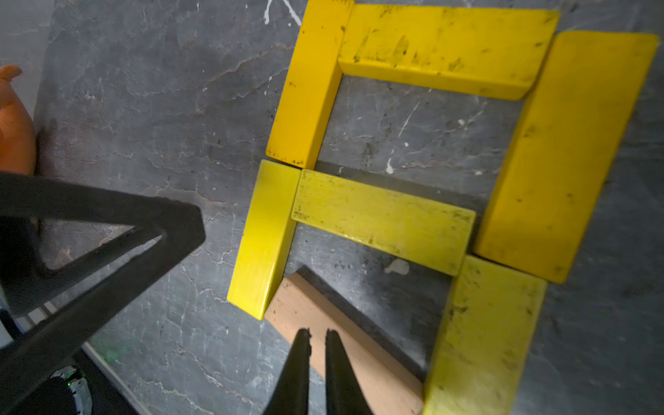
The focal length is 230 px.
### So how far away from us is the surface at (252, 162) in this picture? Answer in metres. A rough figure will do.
~0.16 m

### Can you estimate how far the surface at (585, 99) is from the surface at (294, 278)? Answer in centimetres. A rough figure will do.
~15 cm

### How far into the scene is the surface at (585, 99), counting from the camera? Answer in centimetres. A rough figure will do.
~9 cm

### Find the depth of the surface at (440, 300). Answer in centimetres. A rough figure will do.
~12 cm

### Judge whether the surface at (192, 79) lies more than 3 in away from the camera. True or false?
True

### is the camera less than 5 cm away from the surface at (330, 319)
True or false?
False

